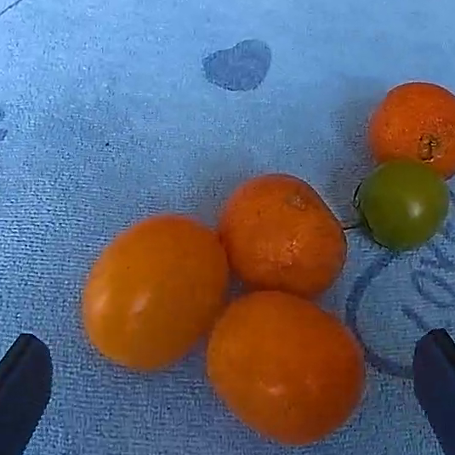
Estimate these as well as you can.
Q: For the slowest grab of the green tomato at 400,200, should the gripper parked at the right or left edge of the picture be used?
A: Left
Q: To put a marker next to the green tomato at 400,200 on the side farthest from the orange at 287,365, should it go on the left or right of the green tomato at 400,200 in the photo?
A: Right
